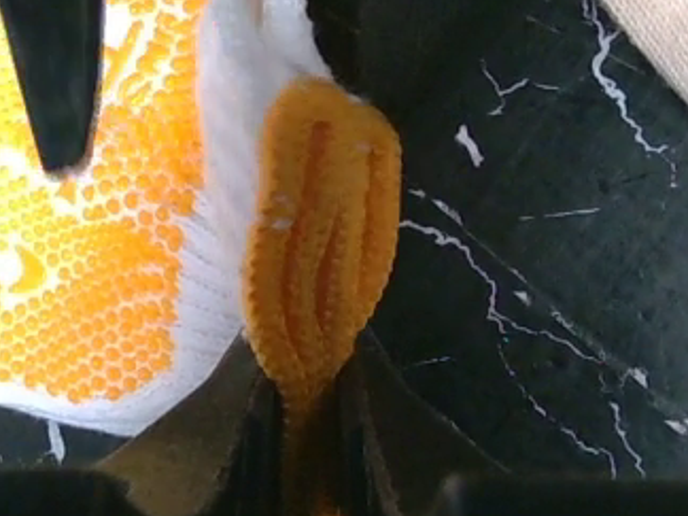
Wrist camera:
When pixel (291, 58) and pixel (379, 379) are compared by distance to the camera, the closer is pixel (379, 379).
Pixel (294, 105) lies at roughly 10.7 centimeters from the camera.
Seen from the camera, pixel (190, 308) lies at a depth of 16.8 centimeters.
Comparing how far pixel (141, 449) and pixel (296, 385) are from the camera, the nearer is pixel (141, 449).
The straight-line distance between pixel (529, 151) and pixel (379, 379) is 7.2 centimeters.
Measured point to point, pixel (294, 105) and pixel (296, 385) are 3.9 centimeters apart.
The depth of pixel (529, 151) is 16.5 centimeters.
